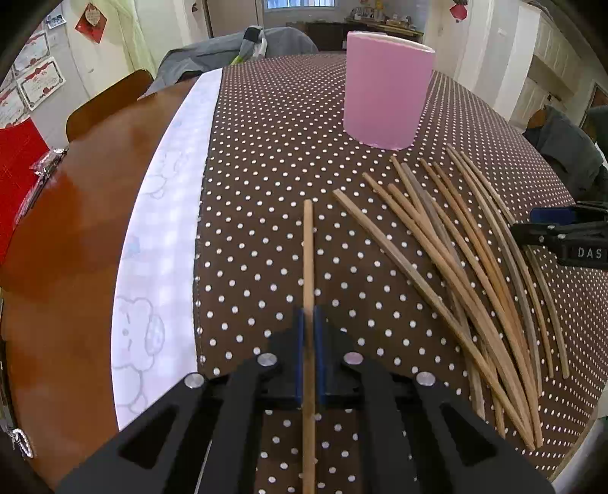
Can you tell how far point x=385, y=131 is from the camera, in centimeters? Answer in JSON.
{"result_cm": 18.3}

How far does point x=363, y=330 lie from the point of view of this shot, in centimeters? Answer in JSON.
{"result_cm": 12.1}

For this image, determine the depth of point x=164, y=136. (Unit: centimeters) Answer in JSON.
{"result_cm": 23.1}

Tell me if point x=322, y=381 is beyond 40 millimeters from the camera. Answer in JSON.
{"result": true}

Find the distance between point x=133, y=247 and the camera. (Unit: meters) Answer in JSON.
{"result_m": 0.149}

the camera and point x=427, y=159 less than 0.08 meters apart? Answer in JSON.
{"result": false}

